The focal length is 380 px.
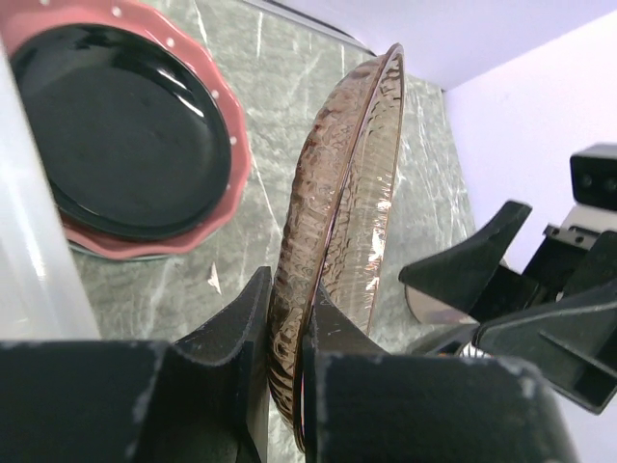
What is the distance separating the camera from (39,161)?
0.136 metres

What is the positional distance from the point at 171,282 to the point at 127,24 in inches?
7.86

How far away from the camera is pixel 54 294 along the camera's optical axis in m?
0.129

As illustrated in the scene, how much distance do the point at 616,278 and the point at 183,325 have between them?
11.28 inches

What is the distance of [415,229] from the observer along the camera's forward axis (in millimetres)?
576

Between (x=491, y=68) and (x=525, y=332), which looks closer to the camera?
(x=525, y=332)

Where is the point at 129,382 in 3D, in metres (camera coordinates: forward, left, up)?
(0.032, 0.015, -0.013)

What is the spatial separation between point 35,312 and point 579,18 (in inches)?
32.23

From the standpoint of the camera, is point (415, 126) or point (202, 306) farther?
point (415, 126)

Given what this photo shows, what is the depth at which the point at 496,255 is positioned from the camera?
0.294 m

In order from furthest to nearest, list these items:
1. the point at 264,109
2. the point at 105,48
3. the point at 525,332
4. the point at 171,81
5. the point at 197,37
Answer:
the point at 264,109, the point at 197,37, the point at 171,81, the point at 105,48, the point at 525,332

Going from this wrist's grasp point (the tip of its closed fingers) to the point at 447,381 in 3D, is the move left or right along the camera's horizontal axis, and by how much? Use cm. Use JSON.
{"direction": "right", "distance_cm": 1.8}

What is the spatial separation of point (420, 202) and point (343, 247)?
1.487 feet

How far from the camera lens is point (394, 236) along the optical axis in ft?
1.742

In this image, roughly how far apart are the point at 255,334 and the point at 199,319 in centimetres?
23.5

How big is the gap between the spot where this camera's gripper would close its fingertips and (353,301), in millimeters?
61

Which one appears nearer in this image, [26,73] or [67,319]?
[67,319]

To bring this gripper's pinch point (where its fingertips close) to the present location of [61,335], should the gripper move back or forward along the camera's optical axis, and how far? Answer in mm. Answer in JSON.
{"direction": "back", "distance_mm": 22}

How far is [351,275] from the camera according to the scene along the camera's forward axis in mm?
197

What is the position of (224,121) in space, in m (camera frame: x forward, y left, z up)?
(0.308, 0.068, 0.092)

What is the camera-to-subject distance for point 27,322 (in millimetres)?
129

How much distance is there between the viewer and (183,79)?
0.294 m

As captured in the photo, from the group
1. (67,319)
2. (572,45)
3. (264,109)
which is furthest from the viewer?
(572,45)

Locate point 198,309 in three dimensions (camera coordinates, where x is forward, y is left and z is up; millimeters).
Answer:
(303, 88, -60)

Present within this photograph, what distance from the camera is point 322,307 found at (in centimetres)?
10.2

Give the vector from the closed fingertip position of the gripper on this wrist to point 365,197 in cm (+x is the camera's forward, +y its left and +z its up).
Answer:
(4.4, -3.6, 3.6)

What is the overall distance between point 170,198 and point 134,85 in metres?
0.087
